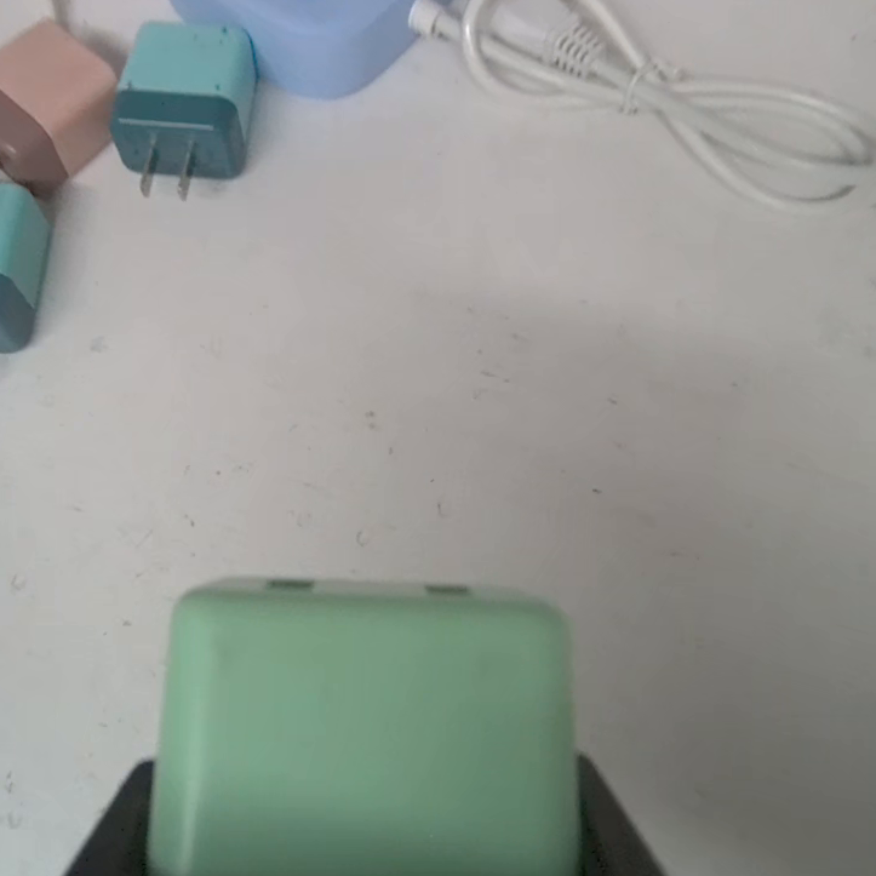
The teal plug at (190, 79) would end up on which side, left or right, if the picture were turned through 360°?

Left.

After a horizontal flip (left swapped with right), which half of the image would the teal plug at (190, 79) be in, left or right?

Right.

